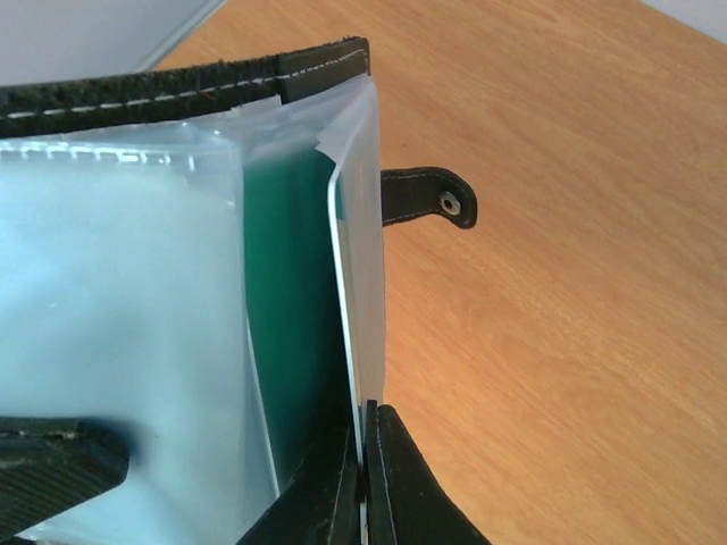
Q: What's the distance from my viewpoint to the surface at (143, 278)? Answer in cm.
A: The camera is 6.1 centimetres from the surface at (143, 278).
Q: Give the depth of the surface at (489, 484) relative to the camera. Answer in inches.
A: Estimated at 13.4 inches.
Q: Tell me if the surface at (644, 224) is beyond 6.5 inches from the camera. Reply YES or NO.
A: YES
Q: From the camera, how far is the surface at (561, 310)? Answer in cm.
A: Somewhere near 37.1 centimetres.
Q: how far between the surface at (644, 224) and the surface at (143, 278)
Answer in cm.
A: Estimated: 42.6 centimetres.
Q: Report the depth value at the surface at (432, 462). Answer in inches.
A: It's 13.8 inches away.
